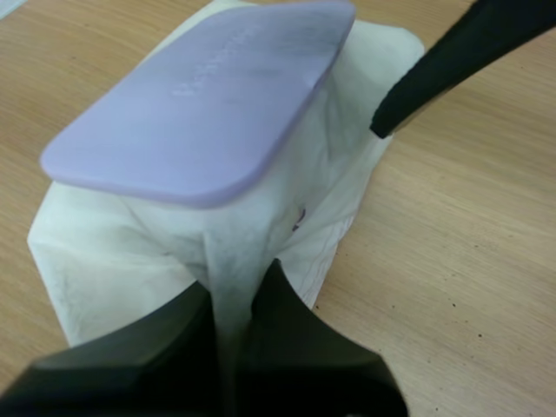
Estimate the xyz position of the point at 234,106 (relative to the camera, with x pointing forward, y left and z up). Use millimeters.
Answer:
(92, 14, 27)

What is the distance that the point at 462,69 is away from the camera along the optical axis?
71 mm

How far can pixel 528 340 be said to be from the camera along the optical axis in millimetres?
158

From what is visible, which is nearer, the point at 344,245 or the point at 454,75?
the point at 454,75

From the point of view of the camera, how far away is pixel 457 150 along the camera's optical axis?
205mm

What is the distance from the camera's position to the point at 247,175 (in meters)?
0.077

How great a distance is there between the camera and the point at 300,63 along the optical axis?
0.103 metres

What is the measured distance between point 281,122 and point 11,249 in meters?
0.171

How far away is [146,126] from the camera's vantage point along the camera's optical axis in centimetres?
9.2

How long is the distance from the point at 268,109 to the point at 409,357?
0.428 feet

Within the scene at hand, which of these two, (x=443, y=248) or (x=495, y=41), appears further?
(x=443, y=248)

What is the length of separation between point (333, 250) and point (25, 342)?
15.0 cm

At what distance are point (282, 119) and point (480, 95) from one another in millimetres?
198

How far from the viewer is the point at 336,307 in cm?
16.3

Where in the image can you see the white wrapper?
(130, 243)

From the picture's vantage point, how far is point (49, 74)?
9.01 inches

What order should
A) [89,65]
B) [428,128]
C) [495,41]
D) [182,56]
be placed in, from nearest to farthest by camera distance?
[495,41]
[182,56]
[428,128]
[89,65]

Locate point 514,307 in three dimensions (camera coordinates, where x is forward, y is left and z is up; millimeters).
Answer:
(165, -114, -49)
